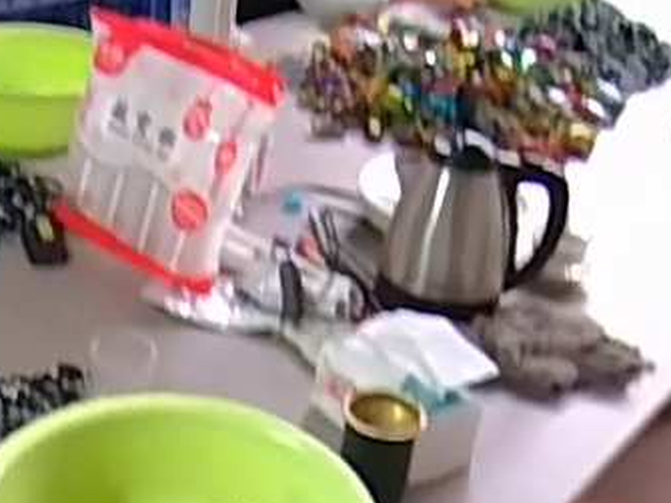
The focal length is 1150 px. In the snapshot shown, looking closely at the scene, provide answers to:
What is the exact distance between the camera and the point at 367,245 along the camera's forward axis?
160.3 centimetres

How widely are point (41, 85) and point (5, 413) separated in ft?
3.135

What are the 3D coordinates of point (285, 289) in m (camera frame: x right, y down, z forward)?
(-0.062, 0.047, 1.412)

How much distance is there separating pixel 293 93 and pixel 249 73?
2.352 ft

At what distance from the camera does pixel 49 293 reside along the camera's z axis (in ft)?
4.499

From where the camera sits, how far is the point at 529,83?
208.7 cm

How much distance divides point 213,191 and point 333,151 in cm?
57.2

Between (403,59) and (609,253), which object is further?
(403,59)

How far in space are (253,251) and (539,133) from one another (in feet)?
2.482

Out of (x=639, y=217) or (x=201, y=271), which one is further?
(x=639, y=217)

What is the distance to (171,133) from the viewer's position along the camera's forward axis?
1.386 m

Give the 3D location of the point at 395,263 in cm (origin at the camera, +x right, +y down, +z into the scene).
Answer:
(7.4, 1.5, 145.9)

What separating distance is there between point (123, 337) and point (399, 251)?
0.418 metres

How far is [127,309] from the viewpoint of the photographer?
1.376m

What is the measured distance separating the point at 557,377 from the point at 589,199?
0.624 metres

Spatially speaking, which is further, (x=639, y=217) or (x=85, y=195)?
(x=639, y=217)

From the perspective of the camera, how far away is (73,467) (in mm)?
967

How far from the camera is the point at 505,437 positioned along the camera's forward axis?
1.285m

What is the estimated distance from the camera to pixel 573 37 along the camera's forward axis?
2450 mm

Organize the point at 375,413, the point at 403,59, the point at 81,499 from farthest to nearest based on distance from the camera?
1. the point at 403,59
2. the point at 375,413
3. the point at 81,499

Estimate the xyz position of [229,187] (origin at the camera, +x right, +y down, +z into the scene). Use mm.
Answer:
(-127, -77, 1373)

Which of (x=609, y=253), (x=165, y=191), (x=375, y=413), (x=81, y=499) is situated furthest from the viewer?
(x=609, y=253)

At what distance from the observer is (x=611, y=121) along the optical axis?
218.2 centimetres
